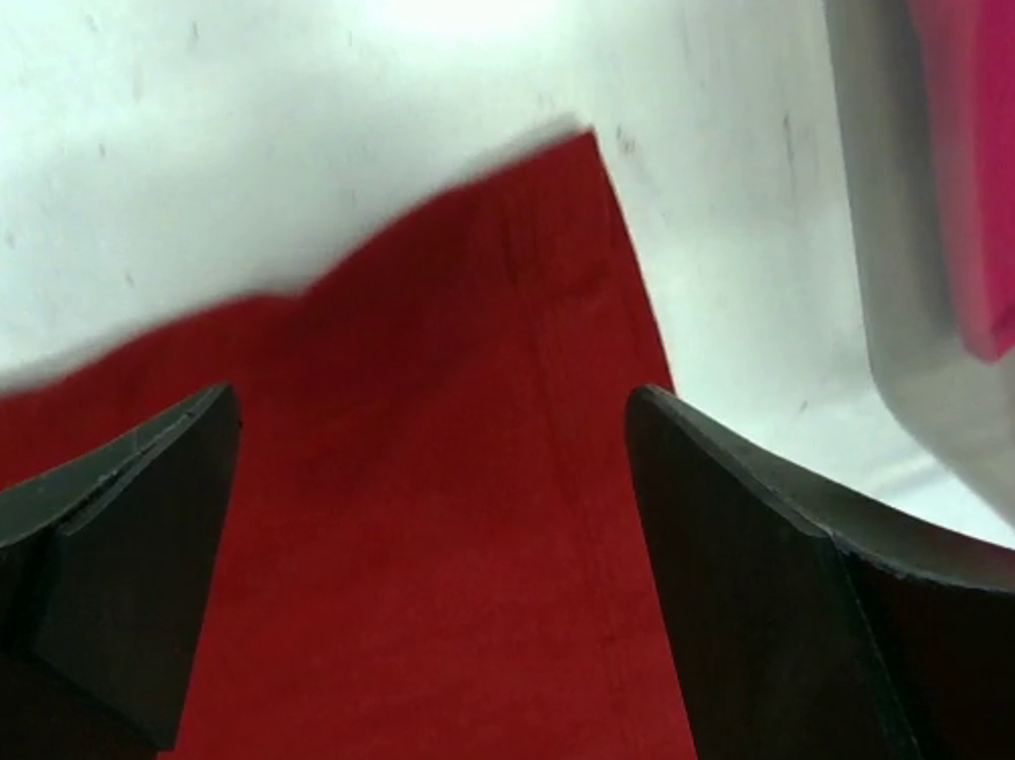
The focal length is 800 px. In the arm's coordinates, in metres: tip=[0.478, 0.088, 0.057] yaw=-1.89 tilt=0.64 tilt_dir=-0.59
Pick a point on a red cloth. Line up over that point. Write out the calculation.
Red cloth: at (433, 611)
Spot straight below the gripper: (398, 338)
Gap right in the picture ≈ 0.009 m
Gap up in the picture ≈ -0.080 m
Picture right, in the arm's axes = (cos(yaw), sin(yaw)) = (cos(-1.89), sin(-1.89)) = (-0.314, -0.949)
Picture up, in the arm's axes = (-sin(yaw), cos(yaw)) = (0.949, -0.314)
Move = gap right · picture right + gap up · picture up = 0.009 · (-0.314, -0.949) + (-0.080) · (0.949, -0.314) = (-0.079, 0.017) m
Target = tip + move = (0.478, 0.088) + (-0.079, 0.017) = (0.399, 0.105) m
Distance to move = √((-0.079)² + 0.017²) = 0.081 m
Lined up before the move (within 0.02 m)? 0.081 ≥ 0.02, so no
